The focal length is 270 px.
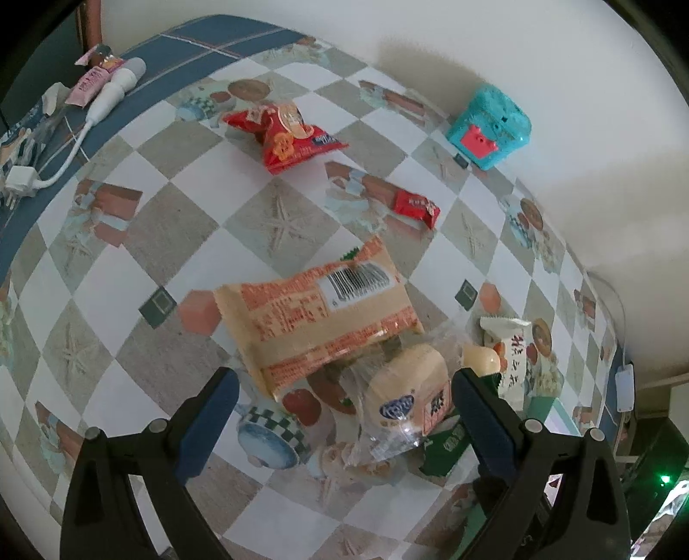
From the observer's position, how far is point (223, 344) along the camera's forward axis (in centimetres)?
15.5

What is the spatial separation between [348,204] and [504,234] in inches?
7.48

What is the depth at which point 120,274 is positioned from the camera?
14.0 cm

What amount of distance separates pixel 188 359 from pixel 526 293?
0.329m

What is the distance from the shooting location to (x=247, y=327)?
0.124 meters

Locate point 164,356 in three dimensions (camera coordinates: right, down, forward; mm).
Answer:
(-117, 39, 141)

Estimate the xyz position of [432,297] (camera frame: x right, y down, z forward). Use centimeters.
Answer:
(7.3, 0.1, 20.9)

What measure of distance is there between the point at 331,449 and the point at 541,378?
25.1 centimetres

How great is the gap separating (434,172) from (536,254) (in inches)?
6.99

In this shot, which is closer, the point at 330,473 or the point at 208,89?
the point at 330,473

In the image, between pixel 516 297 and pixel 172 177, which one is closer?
pixel 172 177

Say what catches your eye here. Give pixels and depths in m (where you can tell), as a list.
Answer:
- orange-printed tan packet (318, 318): 0.123 m
- teal toy box (491, 125): 0.215 m
- small red packet (415, 206): 0.209 m
- red bag (286, 135): 0.158 m
- clear-wrapped steamed cake (407, 402)

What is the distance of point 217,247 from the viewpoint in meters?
0.168

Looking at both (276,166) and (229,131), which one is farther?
(229,131)

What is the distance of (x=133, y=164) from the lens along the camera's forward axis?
0.157m

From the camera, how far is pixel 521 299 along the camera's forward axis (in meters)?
0.246

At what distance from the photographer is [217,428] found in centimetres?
8.2

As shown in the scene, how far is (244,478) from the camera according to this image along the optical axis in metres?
0.137
